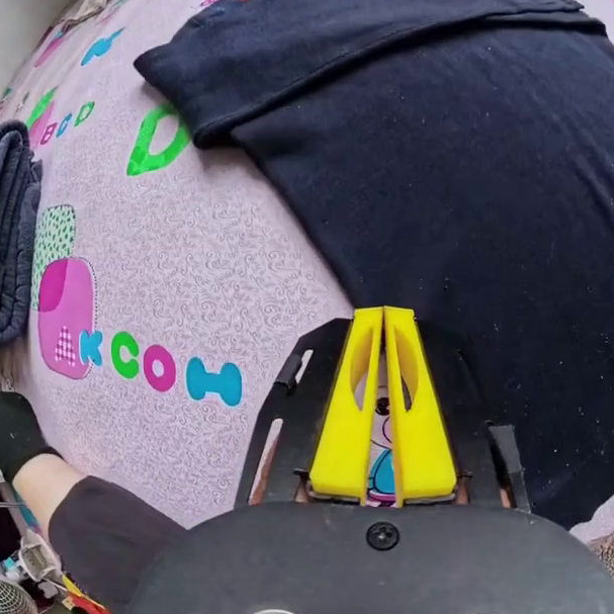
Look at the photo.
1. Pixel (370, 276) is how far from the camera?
Approx. 17.4 cm.
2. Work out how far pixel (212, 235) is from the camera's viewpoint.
Approx. 21.2 cm.
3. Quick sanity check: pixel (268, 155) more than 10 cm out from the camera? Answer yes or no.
Yes.
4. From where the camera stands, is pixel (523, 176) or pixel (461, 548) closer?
Pixel (461, 548).
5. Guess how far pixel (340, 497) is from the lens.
Approx. 5.9 cm.
